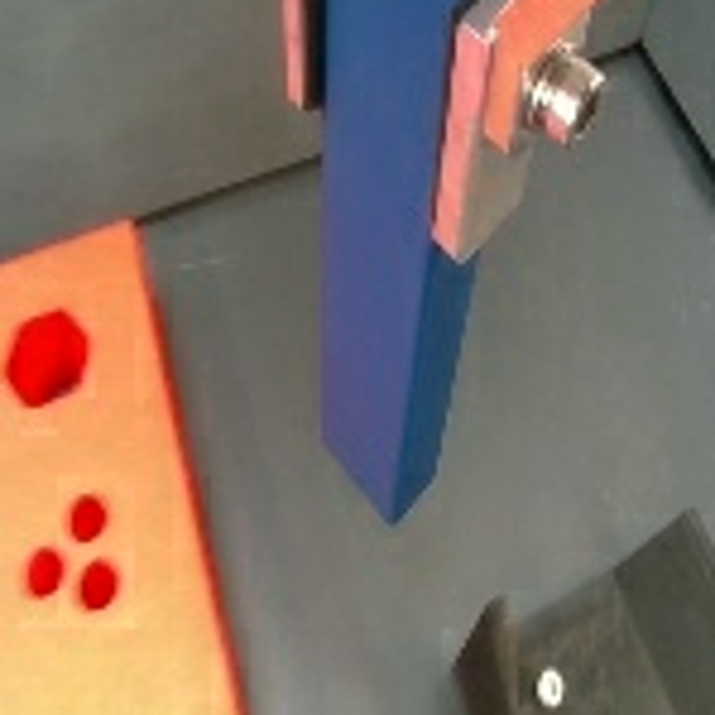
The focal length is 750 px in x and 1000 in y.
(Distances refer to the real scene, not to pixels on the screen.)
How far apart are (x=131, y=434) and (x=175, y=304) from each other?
0.090 m

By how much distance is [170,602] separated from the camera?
10.83 inches

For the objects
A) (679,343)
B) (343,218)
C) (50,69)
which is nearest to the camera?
(343,218)

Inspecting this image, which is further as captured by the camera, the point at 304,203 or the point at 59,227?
the point at 304,203

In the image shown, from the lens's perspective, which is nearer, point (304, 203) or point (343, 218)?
point (343, 218)

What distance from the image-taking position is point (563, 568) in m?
0.338

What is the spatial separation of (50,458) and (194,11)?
0.180 m

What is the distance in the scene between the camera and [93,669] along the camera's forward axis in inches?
10.45

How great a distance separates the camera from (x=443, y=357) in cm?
19.1

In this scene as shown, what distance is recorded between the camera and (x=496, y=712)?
27.5cm

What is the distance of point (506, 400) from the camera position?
0.367 metres

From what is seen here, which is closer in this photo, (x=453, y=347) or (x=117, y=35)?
(x=453, y=347)

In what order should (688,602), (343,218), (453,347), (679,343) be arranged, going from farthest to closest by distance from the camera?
(679,343) → (688,602) → (453,347) → (343,218)

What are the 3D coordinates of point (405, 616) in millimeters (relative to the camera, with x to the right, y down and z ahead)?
(20, 83, 328)

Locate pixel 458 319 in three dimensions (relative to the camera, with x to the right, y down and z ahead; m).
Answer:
(0.025, -0.007, 0.185)

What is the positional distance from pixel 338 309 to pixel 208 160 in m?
0.220

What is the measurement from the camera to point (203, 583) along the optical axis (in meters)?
0.278

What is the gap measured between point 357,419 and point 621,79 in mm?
316

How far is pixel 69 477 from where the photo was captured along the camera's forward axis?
0.290 metres

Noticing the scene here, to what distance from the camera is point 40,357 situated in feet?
1.065

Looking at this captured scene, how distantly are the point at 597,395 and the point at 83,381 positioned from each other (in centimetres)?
23.8

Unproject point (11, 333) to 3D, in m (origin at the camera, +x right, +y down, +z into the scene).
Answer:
(-0.144, -0.008, 0.310)

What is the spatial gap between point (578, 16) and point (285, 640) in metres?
0.256
